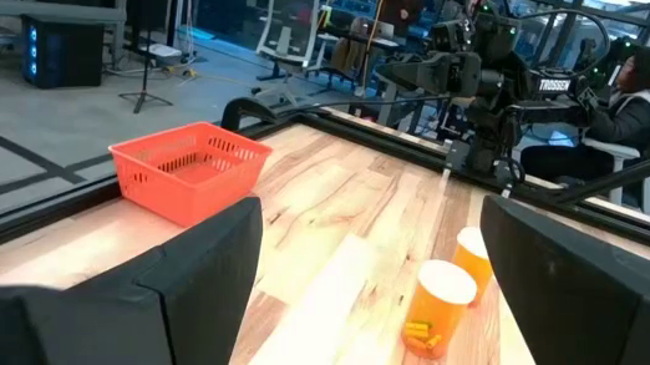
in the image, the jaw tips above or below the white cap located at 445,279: above
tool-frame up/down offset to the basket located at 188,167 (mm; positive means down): 143
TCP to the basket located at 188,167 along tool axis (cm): 36.5
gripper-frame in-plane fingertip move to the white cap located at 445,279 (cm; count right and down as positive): (7.2, 15.1)
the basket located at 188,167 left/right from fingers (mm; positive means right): -199
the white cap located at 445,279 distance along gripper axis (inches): 6.4
